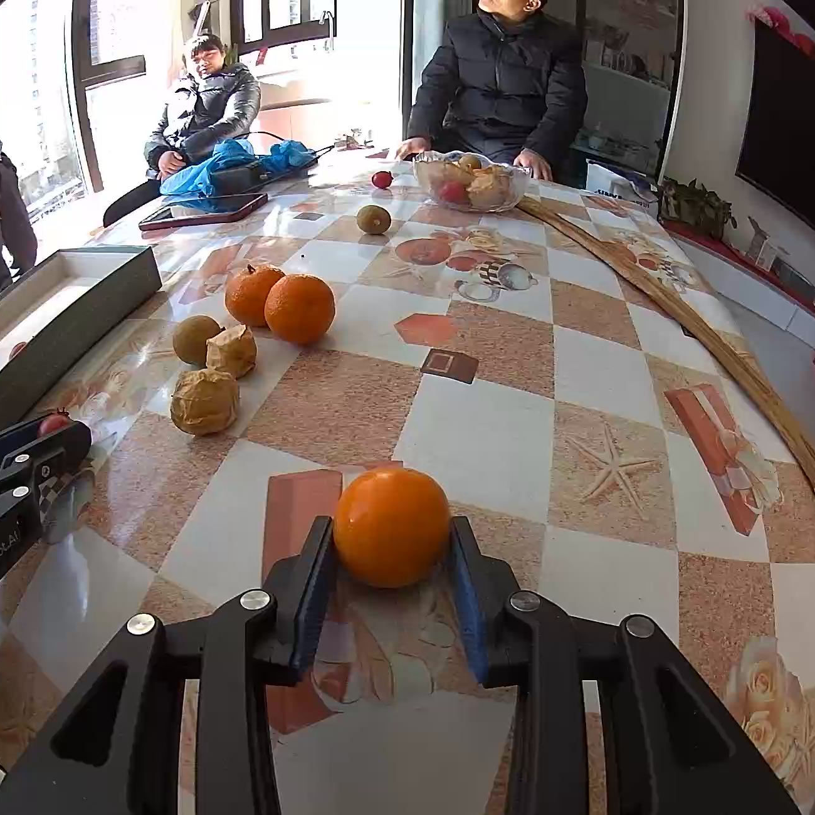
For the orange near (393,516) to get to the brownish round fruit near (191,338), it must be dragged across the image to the left.
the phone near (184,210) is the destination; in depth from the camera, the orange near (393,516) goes farther
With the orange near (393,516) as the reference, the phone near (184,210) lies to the left in the picture.
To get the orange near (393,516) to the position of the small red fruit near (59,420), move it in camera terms 16.1 cm to the left, 2.8 cm up and 3.4 cm forward.
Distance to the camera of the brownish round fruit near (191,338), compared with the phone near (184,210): closer.
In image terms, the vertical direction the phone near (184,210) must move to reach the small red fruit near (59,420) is down.
